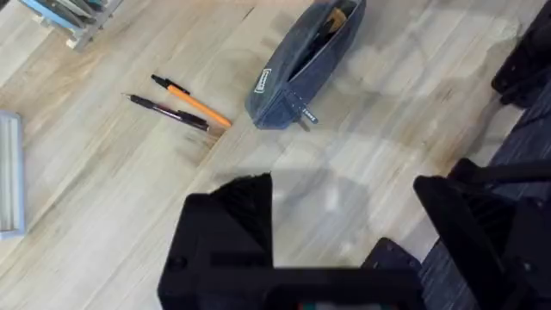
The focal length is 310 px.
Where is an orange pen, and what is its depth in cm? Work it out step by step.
Pixel: (176, 90)
Edge pixels: (152, 75), (230, 124)
Size in the image = √((230 − 152)² + (124 − 75)²) = 92 px
Real size ≈ 14.4 cm
Distance from the camera = focal length × real size / size in the image = 310 × 14.4 / 92 = 48.5 cm
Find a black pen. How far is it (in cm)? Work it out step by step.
Pixel: (188, 119)
Edge pixels: (125, 93), (208, 127)
Size in the image = √((208 − 125)² + (127 − 93)²) = 90 px
Real size ≈ 14.2 cm
Distance from the camera = focal length × real size / size in the image = 310 × 14.2 / 90 = 48.9 cm
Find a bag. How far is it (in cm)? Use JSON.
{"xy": [311, 51], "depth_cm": 43.8}
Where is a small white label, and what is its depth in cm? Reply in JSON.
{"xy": [267, 71], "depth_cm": 44.0}
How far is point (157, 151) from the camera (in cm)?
48.1
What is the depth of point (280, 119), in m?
0.46
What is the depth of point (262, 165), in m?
0.48
